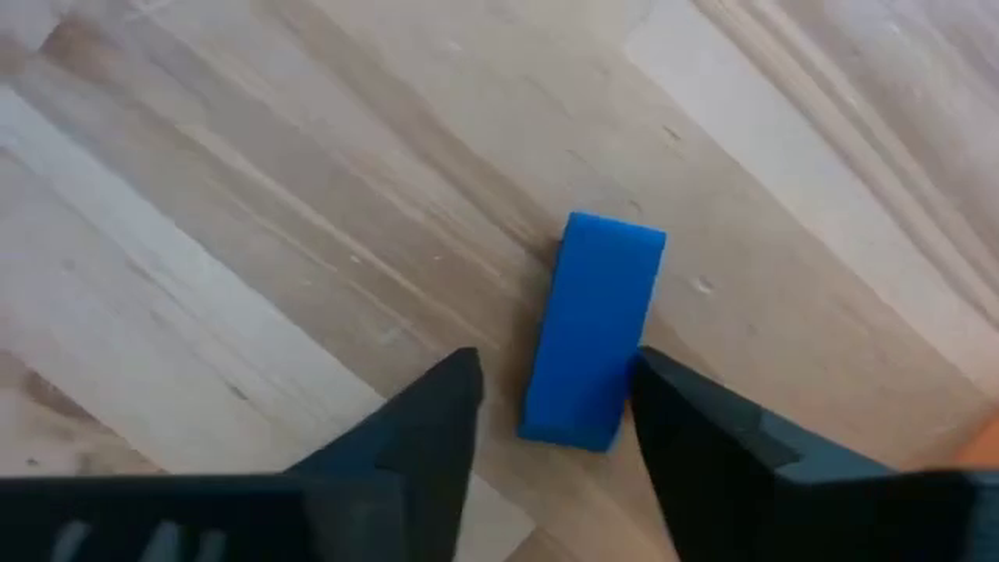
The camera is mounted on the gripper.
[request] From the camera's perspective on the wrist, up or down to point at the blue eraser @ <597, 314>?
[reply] up
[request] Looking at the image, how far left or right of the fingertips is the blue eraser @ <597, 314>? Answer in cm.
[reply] 0.6 cm to the right
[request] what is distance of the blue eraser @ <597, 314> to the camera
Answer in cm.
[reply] roughly 9.7 cm
